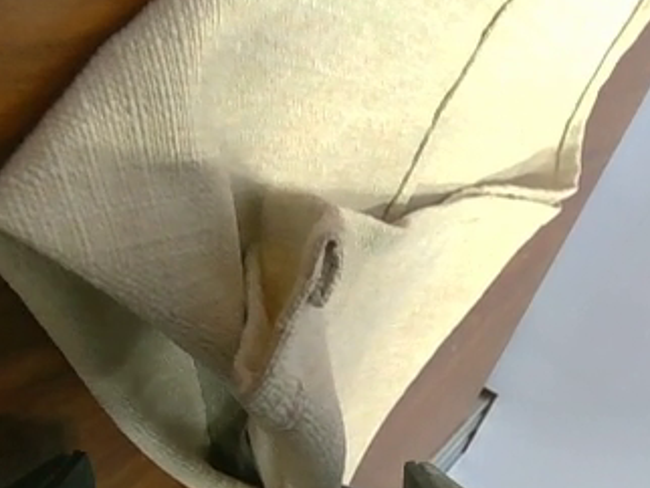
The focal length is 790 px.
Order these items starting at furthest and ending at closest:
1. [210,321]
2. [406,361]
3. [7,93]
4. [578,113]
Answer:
1. [578,113]
2. [406,361]
3. [210,321]
4. [7,93]

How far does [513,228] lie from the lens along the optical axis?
33.3cm

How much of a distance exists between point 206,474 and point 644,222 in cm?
56.4

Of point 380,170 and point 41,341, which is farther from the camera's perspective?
point 380,170

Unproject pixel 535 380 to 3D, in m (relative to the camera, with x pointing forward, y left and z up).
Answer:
(0.737, -0.197, -0.128)

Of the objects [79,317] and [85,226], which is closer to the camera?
[85,226]

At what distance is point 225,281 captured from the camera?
0.416ft

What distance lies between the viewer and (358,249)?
0.206 meters

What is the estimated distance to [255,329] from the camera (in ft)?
0.432

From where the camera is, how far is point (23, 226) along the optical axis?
0.325 feet

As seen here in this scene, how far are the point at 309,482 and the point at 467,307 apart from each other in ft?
0.637

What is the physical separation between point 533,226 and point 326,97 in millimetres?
216

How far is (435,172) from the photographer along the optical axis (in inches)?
9.43

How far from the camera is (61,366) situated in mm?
133

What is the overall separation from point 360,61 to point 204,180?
0.054m

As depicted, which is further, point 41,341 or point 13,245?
point 41,341

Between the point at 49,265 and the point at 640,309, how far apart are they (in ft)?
2.109

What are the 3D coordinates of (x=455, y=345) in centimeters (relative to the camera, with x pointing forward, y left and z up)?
(46.8, -7.7, -6.1)

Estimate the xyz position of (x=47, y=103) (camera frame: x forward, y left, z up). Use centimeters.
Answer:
(10.4, 3.6, 1.8)

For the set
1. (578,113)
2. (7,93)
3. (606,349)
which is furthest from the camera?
(606,349)

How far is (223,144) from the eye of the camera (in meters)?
0.130

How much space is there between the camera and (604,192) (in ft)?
2.200

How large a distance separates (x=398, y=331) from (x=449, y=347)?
16.6cm
